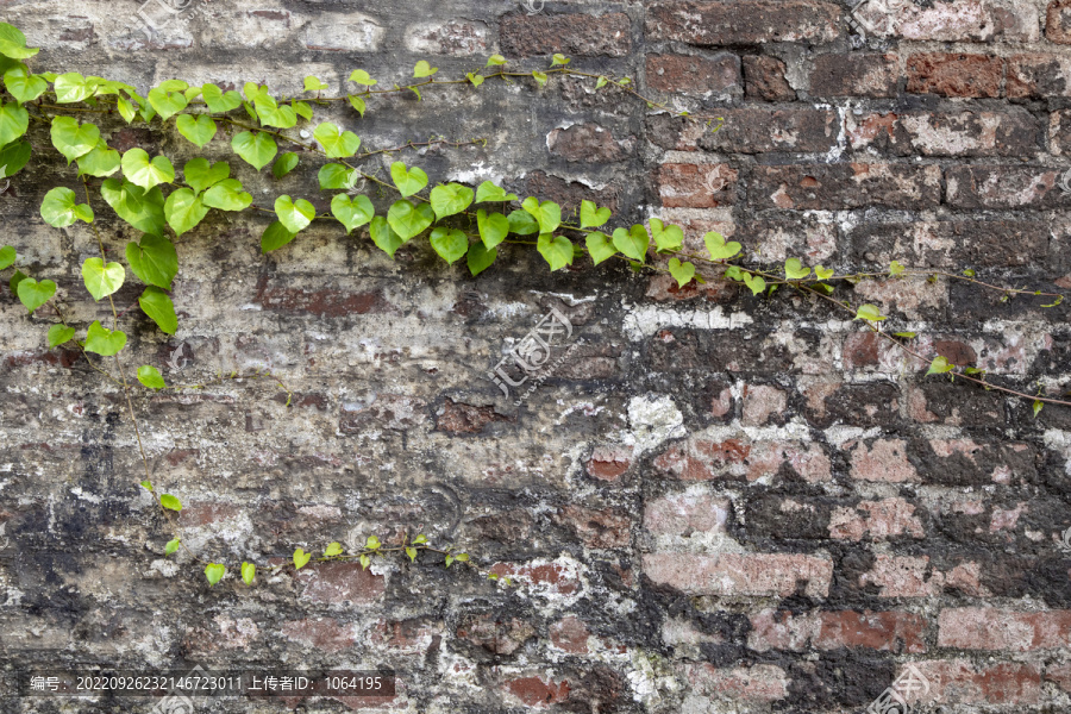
- physical length of the red brick at (x=741, y=574) (cm): 23
- the weathered brick at (x=844, y=187) camera range (cm): 86
- the weathered brick at (x=844, y=187) end-to-end length (cm): 23
- the heart-shaped leaf at (x=136, y=205) length estimate (cm): 8
